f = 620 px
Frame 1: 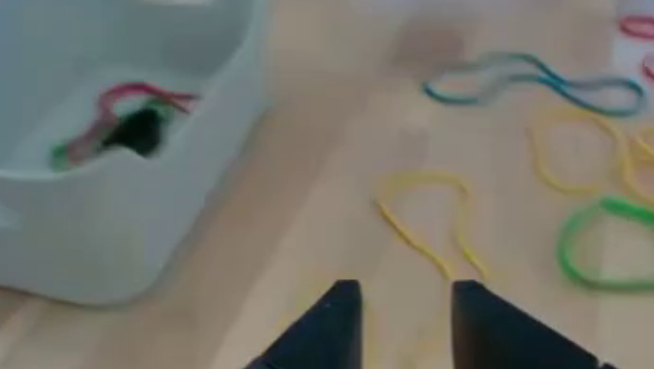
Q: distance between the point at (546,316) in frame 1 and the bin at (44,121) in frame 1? Approximately 0.30 meters.
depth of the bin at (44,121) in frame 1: Approximately 0.36 meters.
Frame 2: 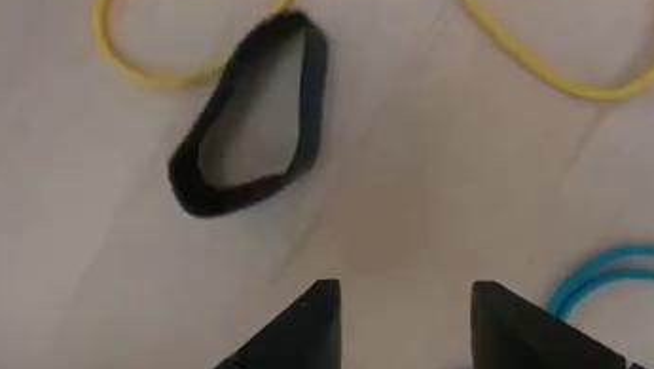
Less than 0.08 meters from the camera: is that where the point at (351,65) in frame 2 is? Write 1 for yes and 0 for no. 0
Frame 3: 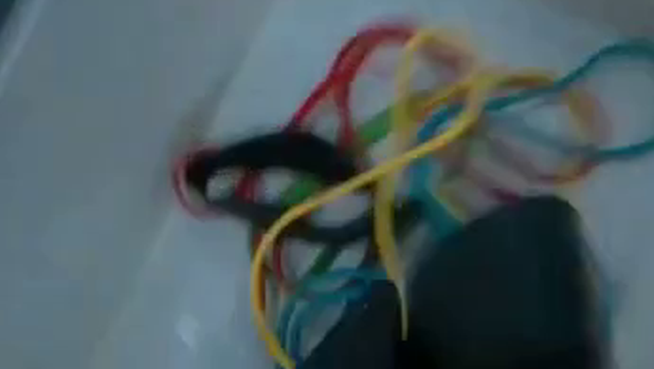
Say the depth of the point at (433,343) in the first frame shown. Approximately 0.24 meters.
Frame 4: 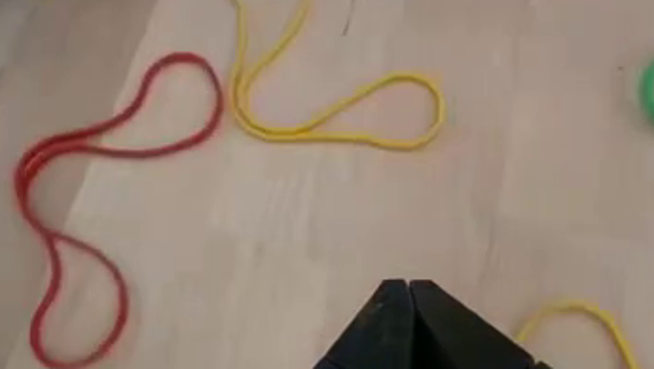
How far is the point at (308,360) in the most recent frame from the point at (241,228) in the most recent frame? Approximately 0.05 meters.
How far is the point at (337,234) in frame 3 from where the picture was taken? Approximately 0.17 meters.
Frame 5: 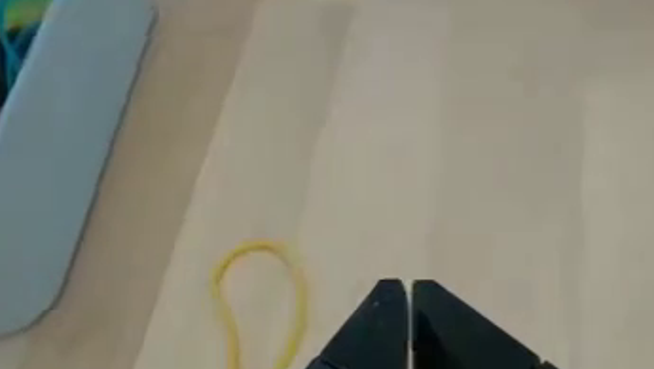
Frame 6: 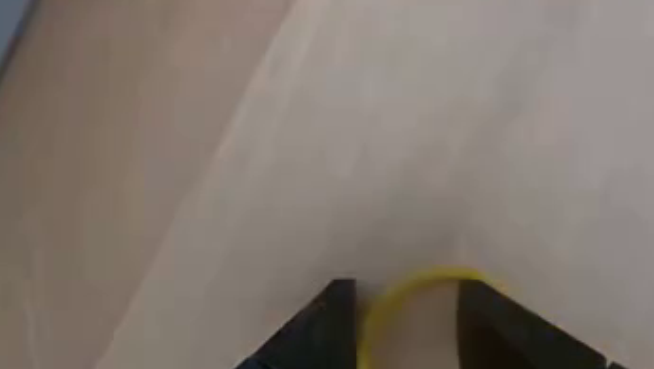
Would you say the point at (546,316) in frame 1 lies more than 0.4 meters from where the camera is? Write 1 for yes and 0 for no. 0
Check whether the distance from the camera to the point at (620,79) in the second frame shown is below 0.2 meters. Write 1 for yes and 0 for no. 1
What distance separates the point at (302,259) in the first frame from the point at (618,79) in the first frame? Approximately 0.24 meters.
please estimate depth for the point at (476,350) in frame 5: Approximately 0.08 meters.
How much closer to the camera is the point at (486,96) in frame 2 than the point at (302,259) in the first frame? 0.12 meters.
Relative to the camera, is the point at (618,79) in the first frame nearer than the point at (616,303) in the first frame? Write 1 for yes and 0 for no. 0
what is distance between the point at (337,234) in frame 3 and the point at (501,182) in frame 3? Approximately 0.05 meters.
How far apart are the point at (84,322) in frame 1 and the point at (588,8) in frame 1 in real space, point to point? Approximately 0.40 meters.
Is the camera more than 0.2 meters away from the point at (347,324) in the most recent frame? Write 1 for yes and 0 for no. 0
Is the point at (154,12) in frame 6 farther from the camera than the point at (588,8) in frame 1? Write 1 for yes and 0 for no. 0
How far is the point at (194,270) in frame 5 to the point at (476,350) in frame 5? Approximately 0.15 meters.
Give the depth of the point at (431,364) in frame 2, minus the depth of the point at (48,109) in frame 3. 0.04 meters.
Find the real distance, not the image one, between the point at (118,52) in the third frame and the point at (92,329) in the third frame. Approximately 0.08 meters.
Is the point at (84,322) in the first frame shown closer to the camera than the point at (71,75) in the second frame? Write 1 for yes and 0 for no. 0
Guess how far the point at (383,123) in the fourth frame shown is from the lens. Approximately 0.22 meters.
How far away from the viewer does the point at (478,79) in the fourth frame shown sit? Approximately 0.22 meters.
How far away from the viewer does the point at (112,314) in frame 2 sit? Approximately 0.17 meters.
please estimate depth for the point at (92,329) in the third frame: Approximately 0.17 meters.
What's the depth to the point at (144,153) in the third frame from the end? Approximately 0.22 meters.
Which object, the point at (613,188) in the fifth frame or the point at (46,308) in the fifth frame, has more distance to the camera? The point at (46,308) in the fifth frame.
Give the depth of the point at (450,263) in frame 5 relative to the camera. Approximately 0.19 meters.
